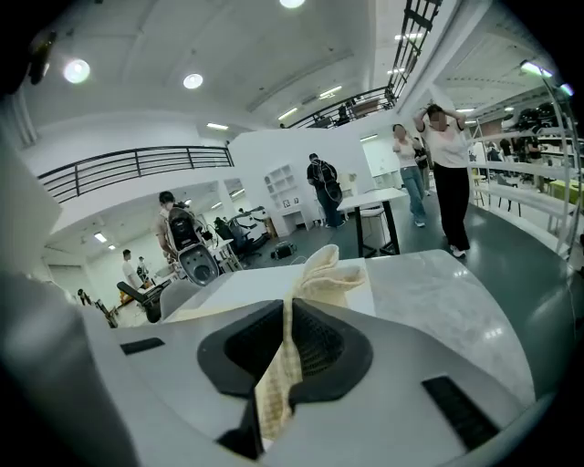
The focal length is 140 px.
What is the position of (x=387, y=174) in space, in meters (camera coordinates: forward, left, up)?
(4.627, -3.954, 2.266)

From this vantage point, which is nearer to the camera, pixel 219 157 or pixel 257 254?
pixel 257 254

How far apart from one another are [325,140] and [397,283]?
3847 mm

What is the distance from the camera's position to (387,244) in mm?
1612

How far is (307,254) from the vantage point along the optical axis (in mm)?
2454

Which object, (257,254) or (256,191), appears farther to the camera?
(256,191)

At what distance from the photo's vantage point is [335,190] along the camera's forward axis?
2.819m

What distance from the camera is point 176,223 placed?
3.962 feet

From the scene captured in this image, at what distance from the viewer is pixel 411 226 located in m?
1.912

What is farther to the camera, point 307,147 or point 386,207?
point 307,147

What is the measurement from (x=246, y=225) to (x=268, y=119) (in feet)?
24.840

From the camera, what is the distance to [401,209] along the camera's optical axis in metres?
2.747

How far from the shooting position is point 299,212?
432.3 cm

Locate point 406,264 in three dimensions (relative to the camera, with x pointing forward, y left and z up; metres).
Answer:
(0.357, -0.377, -0.106)

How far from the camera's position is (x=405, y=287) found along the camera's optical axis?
0.938 feet

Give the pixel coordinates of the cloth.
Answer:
(324, 273)

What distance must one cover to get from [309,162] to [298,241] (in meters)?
2.136

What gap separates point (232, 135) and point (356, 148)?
6251 millimetres
